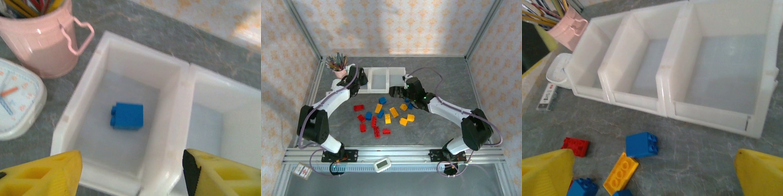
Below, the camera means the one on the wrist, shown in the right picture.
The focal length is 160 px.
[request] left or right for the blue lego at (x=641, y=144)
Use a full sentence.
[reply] The blue lego at (x=641, y=144) lies to the gripper's left.
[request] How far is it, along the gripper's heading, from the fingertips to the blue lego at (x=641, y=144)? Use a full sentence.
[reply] Only counting the approach direction, the blue lego at (x=641, y=144) is forward of the fingertip plane by 11.5cm.
